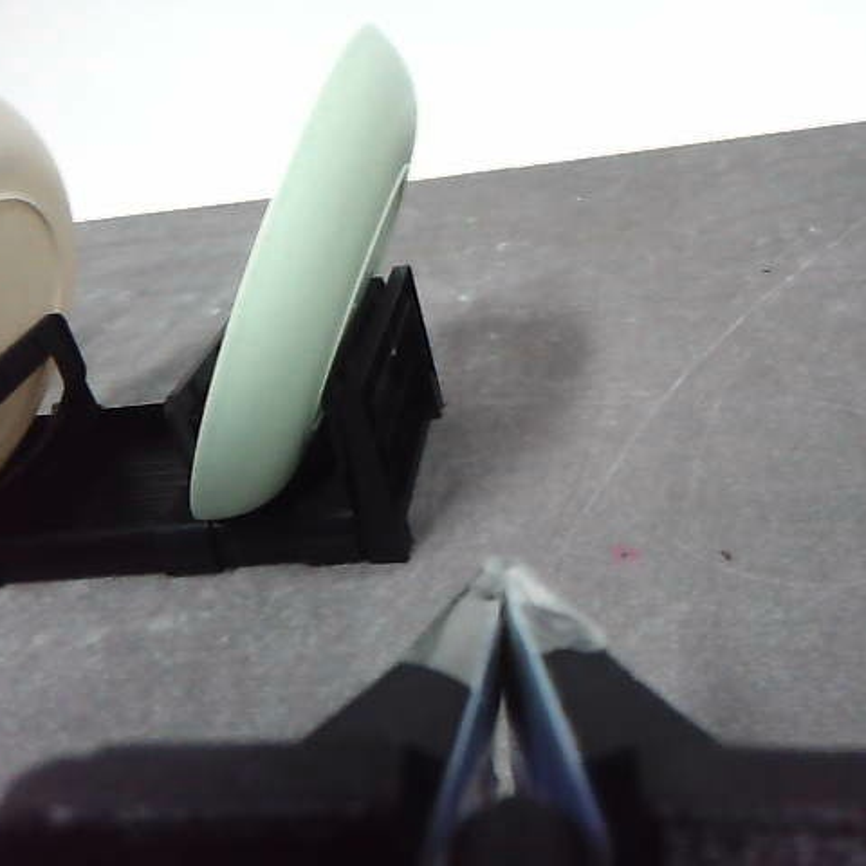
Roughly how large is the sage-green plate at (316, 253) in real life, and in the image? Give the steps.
Physical size ~ 17.1 cm
Edges: (214, 518), (393, 52)
Size in pixels = sqrt((393 - 214)**2 + (518 - 52)**2) = 499 px
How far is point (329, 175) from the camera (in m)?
0.239
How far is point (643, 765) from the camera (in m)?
0.058
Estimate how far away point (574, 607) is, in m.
0.290
